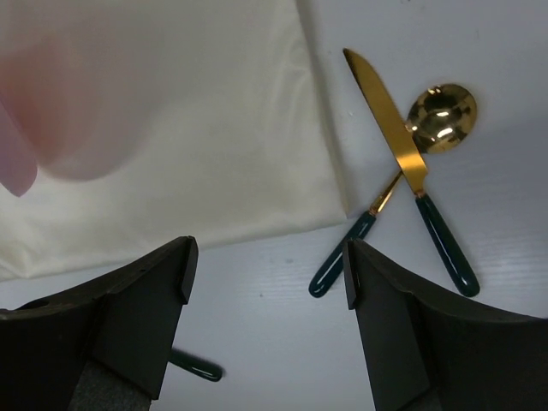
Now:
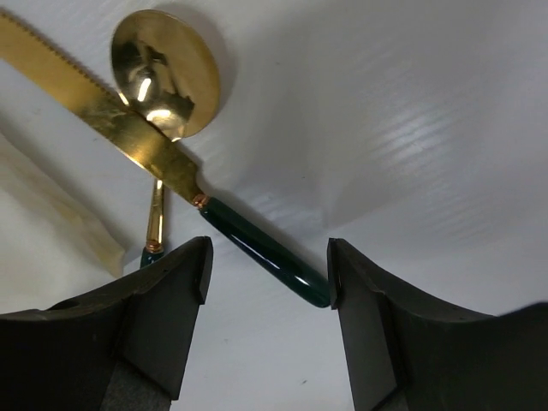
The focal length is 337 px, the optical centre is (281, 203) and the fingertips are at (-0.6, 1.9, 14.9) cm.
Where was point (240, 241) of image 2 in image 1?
[432, 226]
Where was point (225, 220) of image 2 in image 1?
[429, 210]
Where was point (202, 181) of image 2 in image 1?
[426, 182]
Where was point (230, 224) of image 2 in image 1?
[430, 213]
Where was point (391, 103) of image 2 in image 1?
out of view
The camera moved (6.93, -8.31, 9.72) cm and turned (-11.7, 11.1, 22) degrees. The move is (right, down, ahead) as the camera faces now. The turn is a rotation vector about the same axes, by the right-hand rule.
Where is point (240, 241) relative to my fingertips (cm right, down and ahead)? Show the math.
Same point in image 1: (432, 226)
Lens distortion: small
With the camera's turn undone = (432, 226) rotated by (11.7, -11.1, -22) degrees = (348, 115)
Parallax in y = 115 − 241 = -126 px
Pixels from centre = 115 − 203 = -88 px
Depth = (focal length × move down − pixels from centre × move ahead) / parallax = (337 × (-8.31) − (-88) × 9.72) / (-126) = (-2800.47 − (-855.36)) / (-126) = -1945.11 / (-126) = 15.4 cm
Right of the camera = (x − centre x) × depth / focal length = (240 − 281) × 15.4 / 337 = -1.9 cm
Down from the camera = (y − centre y) × depth / focal length = (241 − 203) × 15.4 / 337 = 1.7 cm
From the fingertips = (right, down, depth) − fingertips = (-1.9, 1.7, 15.4) − (-0.6, 1.9, 14.9) = (-1.3, -0.2, 0.5) cm
Would closing now pinch that exact spot? yes
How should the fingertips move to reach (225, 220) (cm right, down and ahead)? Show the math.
Same point in image 1: (429, 210)
Lens distortion: small
With the camera's turn undone = (429, 210) rotated by (11.7, -11.1, -22) degrees = (340, 101)
Parallax in y = 101 − 220 = -119 px
Pixels from centre = 101 − 203 = -102 px
Depth = (focal length × move down − pixels from centre × move ahead) / parallax = (337 × (-8.31) − (-102) × 9.72) / (-119) = (-2800.47 − (-991.44)) / (-119) = -1809.03 / (-119) = 15.2 cm
Right of the camera = (x − centre x) × depth / focal length = (225 − 281) × 15.2 / 337 = -2.5 cm
Down from the camera = (y − centre y) × depth / focal length = (220 − 203) × 15.2 / 337 = 0.8 cm
From the fingertips = (right, down, depth) − fingertips = (-2.5, 0.8, 15.2) − (-0.6, 1.9, 14.9) = (-1.9, -1.1, 0.3) cm
Would closing now pinch that exact spot? maybe
